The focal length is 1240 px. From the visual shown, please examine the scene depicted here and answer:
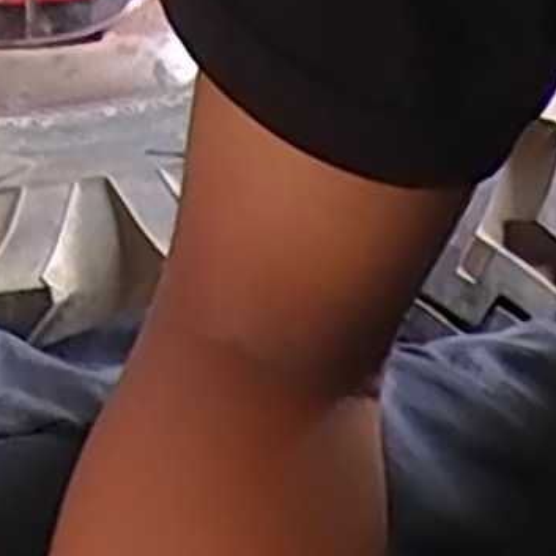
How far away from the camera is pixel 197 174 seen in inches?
13.77

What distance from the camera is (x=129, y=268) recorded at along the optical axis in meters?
0.515

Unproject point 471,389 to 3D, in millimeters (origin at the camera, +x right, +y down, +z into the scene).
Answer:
(70, 41, 454)

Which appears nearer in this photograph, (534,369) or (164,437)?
(164,437)

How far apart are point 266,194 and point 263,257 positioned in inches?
0.69

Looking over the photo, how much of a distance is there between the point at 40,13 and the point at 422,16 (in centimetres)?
46.0

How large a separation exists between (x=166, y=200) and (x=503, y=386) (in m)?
0.163

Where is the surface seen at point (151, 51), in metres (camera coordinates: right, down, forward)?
(-0.072, -0.130, 0.707)

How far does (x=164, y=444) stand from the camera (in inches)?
12.82

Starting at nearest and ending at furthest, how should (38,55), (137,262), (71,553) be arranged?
1. (71,553)
2. (137,262)
3. (38,55)

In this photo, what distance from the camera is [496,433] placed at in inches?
16.86

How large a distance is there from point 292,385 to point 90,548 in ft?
0.222

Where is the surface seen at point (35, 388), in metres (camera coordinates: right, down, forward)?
(-0.081, 0.037, 0.410)

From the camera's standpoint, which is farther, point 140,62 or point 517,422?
point 140,62

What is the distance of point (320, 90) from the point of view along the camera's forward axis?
0.298 m

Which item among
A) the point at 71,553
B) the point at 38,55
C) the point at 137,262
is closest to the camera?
the point at 71,553

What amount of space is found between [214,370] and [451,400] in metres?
0.136

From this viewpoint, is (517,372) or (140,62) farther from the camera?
(140,62)

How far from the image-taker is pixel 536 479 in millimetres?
406

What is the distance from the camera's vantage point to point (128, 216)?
0.521m

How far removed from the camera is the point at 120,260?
0.514 m

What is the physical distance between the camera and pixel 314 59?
296mm
